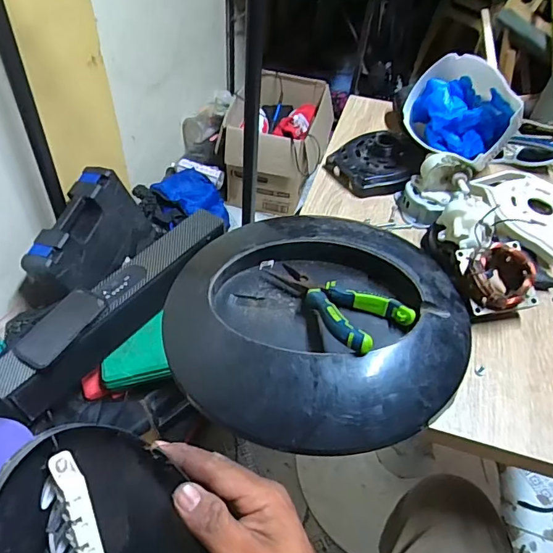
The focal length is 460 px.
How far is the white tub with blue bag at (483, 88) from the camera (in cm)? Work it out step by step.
Endpoints: (421, 75), (504, 146)
Physical size ≈ 13.8 cm
Size in pixels = √((504 − 421)² + (146 − 75)²) = 109 px
Distance = focal length × physical size ÷ size in pixels = 460 × 13.8 ÷ 109 = 58.2 cm
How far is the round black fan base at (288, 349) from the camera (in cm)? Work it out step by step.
Endpoints: (163, 335), (471, 335)
Physical size ≈ 31.1 cm
Size in pixels = 471 − 163 = 308 px
Distance = focal length × physical size ÷ size in pixels = 460 × 31.1 ÷ 308 = 46.4 cm
